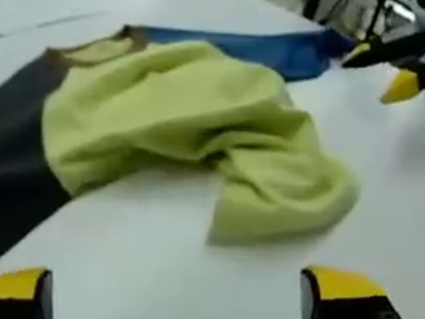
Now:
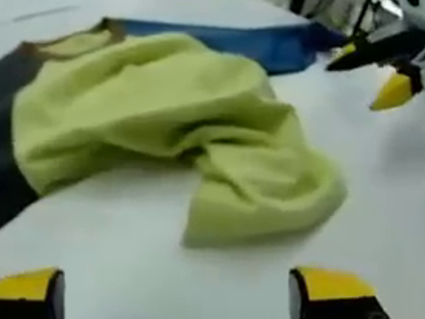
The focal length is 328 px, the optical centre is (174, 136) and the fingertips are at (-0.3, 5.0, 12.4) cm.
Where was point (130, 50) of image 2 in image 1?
[151, 57]
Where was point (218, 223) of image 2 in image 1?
[239, 224]
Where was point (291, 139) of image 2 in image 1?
[308, 145]
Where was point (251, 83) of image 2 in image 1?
[270, 92]
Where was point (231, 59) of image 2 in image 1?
[250, 67]
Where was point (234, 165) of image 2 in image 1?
[256, 169]
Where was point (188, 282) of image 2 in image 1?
[209, 281]
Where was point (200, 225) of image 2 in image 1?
[224, 225]
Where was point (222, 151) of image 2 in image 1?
[244, 156]
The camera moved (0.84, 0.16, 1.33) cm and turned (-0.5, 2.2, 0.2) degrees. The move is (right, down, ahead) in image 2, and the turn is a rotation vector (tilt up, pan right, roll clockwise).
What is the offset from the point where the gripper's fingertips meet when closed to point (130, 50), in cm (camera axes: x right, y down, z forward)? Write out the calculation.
In image 1: (151, 57)
Lens distortion: small
Corrected for the turn = (151, 57) rotated by (0.5, -2.2, -0.2) degrees = (138, 54)
Shift in x = 138 - 130 = 8 px, too small to triangulate
Depth by eye ≈ 34.1 cm
Right of the camera ≈ -4.7 cm
Down from the camera ≈ -9.2 cm
Offset = (right, down, depth) - fingertips = (-4.7, -9.2, 34.1) - (-0.3, 5.0, 12.4) = (-4.4, -14.2, 21.7) cm
Would the fingertips close on that exact spot? no
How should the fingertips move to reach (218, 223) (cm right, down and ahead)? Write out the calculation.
In image 1: (239, 224)
Lens distortion: too large to triangulate
Depth by eye ≈ 18.8 cm
Right of the camera ≈ 2.6 cm
Down from the camera ≈ 5.2 cm
Offset = (right, down, depth) - fingertips = (2.6, 5.2, 18.8) - (-0.3, 5.0, 12.4) = (2.9, 0.2, 6.4) cm
Would the fingertips close on that exact spot? no
